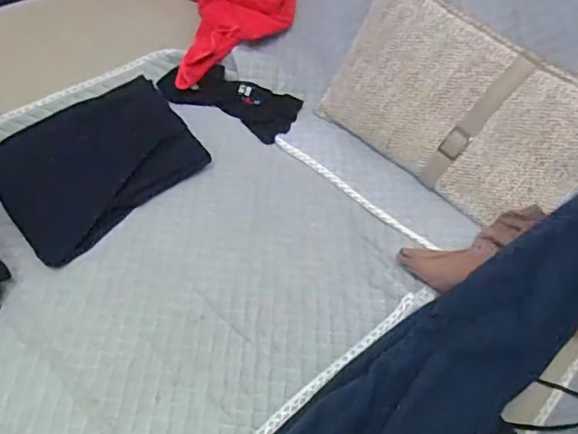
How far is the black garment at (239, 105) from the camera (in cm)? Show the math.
Edges: (168, 71), (292, 125)
Real size ≈ 28.9 cm
Size in pixels = √((292 - 168)² + (125 - 71)²) = 135 px
Focal length ≈ 550 px
Distance from the camera = focal length · real size / size in pixels = 550 · 28.9 / 135 = 117.7 cm
